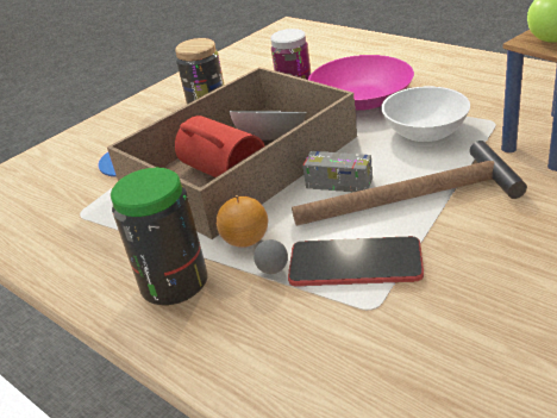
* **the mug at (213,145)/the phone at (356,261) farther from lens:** the mug
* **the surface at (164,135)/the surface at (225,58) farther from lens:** the surface at (225,58)
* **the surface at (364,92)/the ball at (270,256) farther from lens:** the surface at (364,92)
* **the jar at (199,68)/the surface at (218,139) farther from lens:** the jar at (199,68)
